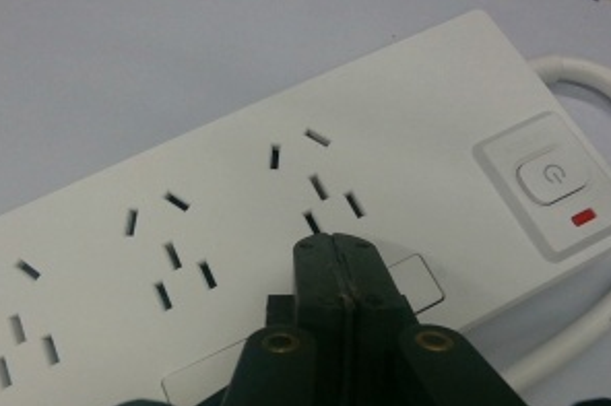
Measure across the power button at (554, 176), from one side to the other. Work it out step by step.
True size ≈ 1.4 cm
Edges: (541, 150), (564, 196)
Apparent size = √((564 − 541)² + (196 − 150)²) = 51 px
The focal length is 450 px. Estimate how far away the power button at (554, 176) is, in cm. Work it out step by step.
Depth = focal length × true size ÷ apparent size = 450 × 1.4 ÷ 51 = 12.4 cm
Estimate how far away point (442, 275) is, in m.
0.116
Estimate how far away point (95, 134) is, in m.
0.162
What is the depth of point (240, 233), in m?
0.121
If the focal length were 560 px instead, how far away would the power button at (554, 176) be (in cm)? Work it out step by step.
Depth = focal length × true size ÷ apparent size = 560 × 1.4 ÷ 51 = 15.4 cm
